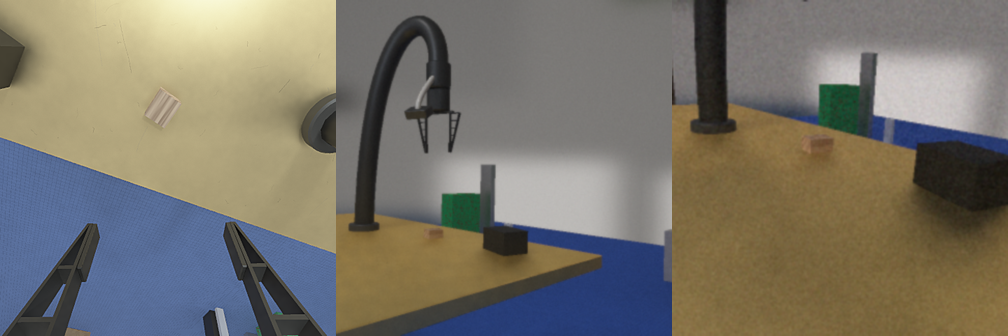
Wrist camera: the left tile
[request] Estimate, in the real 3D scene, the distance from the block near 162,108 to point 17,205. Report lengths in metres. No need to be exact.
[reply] Around 1.5m
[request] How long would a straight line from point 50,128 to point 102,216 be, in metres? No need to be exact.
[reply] Around 1.2m
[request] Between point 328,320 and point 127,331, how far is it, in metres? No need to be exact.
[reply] Around 2.0m
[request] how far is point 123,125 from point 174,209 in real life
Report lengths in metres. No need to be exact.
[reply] Around 1.1m
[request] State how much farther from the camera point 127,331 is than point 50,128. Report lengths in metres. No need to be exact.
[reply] Around 1.8m
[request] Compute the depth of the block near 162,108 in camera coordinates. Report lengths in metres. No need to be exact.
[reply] Around 0.3m
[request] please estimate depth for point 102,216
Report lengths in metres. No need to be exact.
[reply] Around 1.4m
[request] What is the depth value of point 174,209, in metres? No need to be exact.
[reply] Around 1.4m
